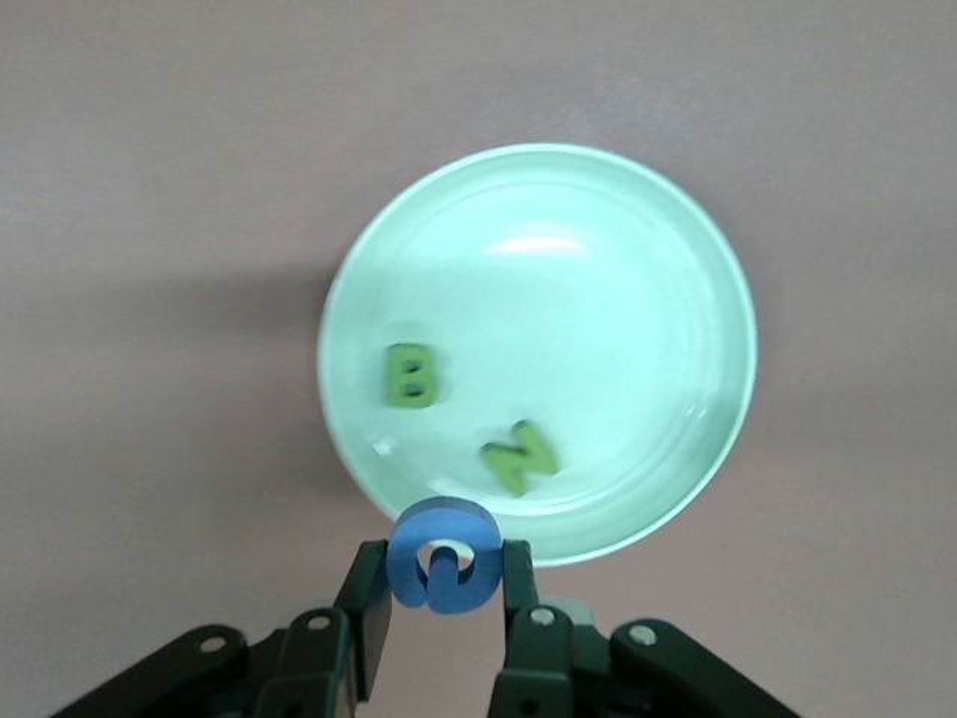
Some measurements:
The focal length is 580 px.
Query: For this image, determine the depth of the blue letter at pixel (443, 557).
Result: 14.9 cm
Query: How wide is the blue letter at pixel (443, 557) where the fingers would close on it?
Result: 3.0 cm
